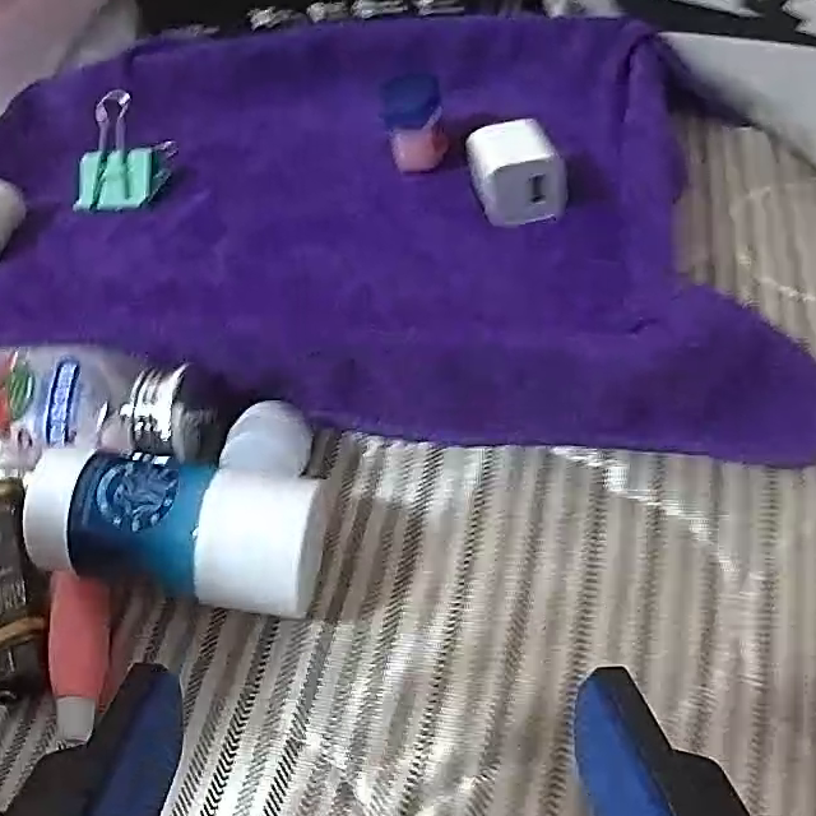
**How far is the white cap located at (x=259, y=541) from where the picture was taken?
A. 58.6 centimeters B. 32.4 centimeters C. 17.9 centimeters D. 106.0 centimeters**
C.

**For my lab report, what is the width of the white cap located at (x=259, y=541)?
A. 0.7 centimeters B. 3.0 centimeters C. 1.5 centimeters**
B.

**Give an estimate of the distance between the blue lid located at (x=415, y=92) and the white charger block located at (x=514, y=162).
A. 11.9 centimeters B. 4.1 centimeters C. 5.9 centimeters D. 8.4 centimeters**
C.

